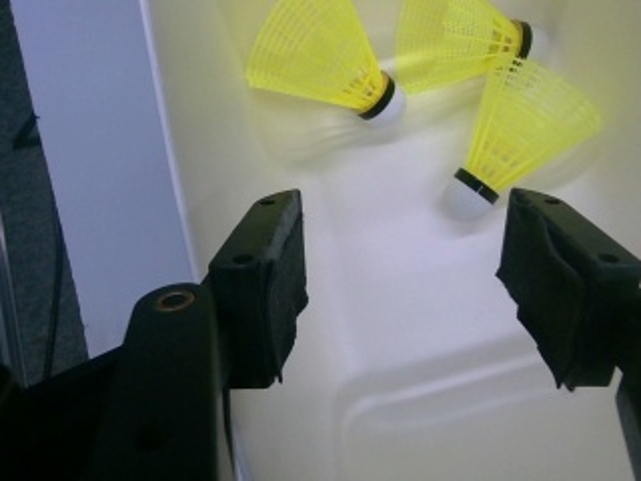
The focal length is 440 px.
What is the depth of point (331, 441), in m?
0.232
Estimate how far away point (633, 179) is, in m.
0.218
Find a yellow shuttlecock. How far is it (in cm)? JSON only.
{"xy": [455, 33], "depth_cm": 20.1}
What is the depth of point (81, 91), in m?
0.254
